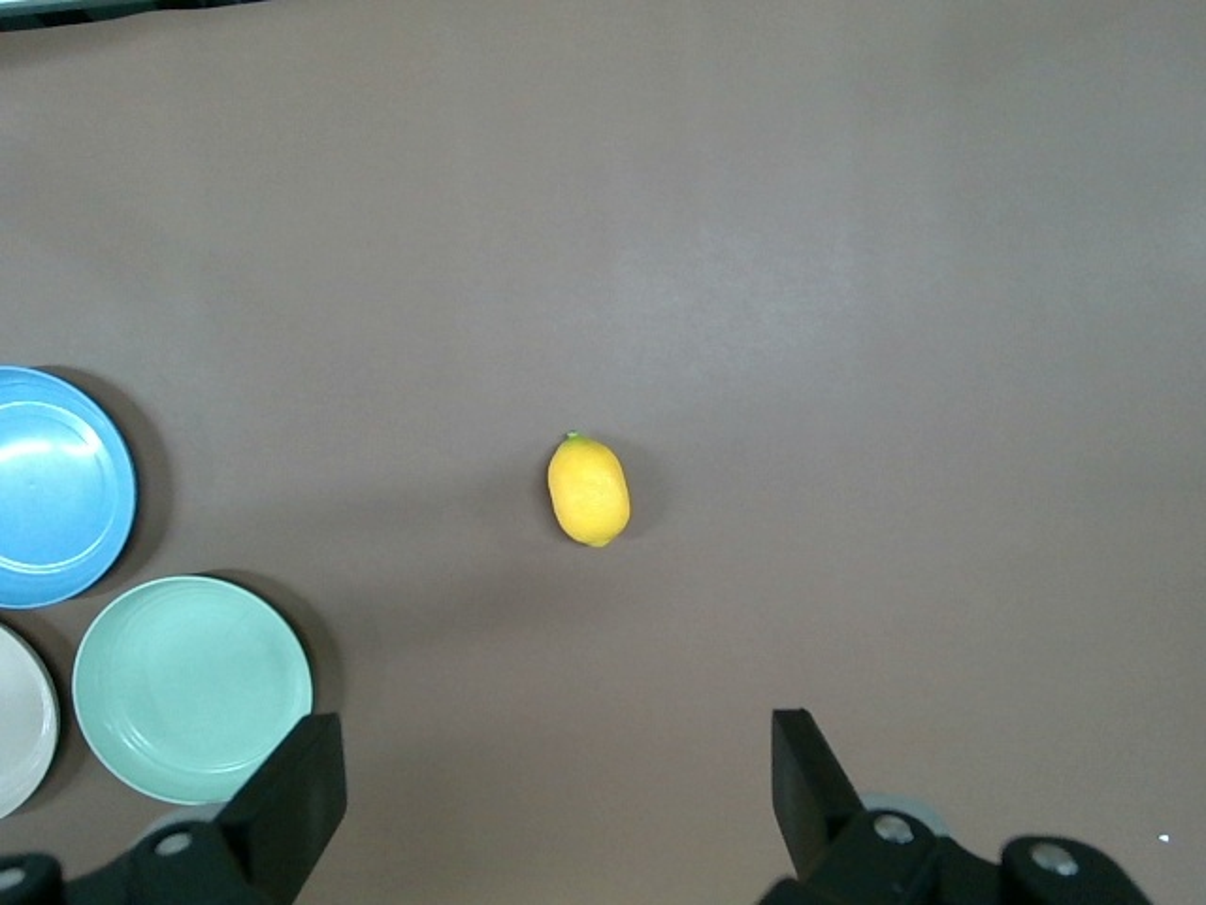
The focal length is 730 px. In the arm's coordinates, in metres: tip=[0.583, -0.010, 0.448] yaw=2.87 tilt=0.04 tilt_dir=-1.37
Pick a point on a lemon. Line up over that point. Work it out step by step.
Lemon: at (588, 489)
Going straight down, the gripper lands at: (596, 494)
Gap right in the picture: about -0.006 m
Gap up in the picture: about 0.003 m
Picture right, in the arm's axes = (cos(yaw), sin(yaw)) = (cos(2.87), sin(2.87)) = (-0.963, 0.268)
Picture up, in the arm's axes = (-sin(yaw), cos(yaw)) = (-0.268, -0.963)
Move = gap right * picture right + gap up * picture up = -0.006 * (-0.963, 0.268) + 0.003 * (-0.268, -0.963) = (0.005, -0.004) m
Goal = tip + move = (0.583, -0.010) + (0.005, -0.004) = (0.588, -0.014) m
Length of the move = sqrt(0.005^2 + (-0.004)^2) = 0.006 m
Lined up already (within 0.02 m)? 0.006 < 0.02, so yes
